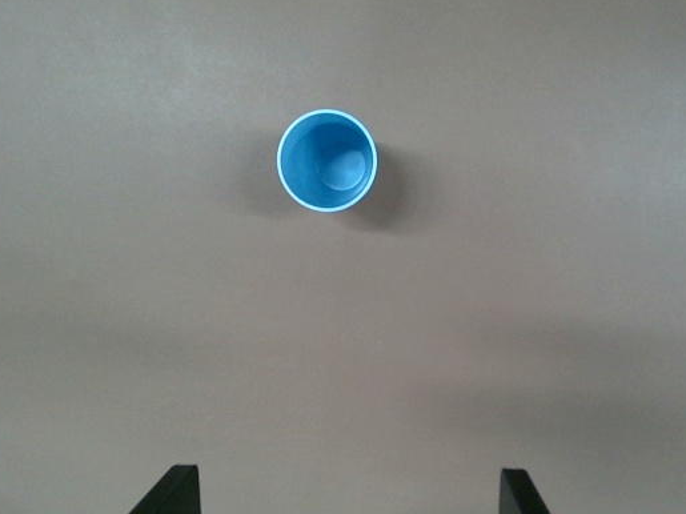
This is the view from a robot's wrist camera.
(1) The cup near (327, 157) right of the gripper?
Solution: nope
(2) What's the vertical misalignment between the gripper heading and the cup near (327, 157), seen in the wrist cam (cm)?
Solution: 15.1cm up
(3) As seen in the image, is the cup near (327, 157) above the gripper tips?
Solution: yep
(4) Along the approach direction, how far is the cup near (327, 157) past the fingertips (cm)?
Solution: 35.9cm
